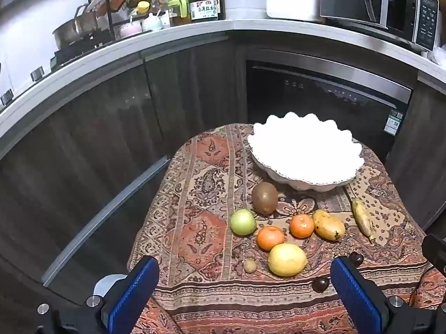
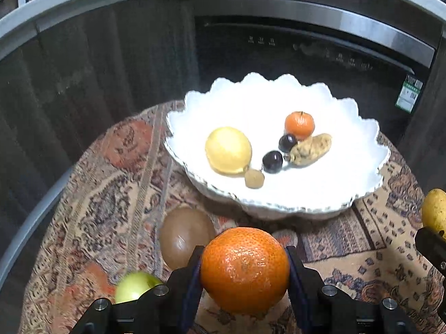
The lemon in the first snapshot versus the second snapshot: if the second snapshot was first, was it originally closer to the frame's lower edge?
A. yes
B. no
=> B
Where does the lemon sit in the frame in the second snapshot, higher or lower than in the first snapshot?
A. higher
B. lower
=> A
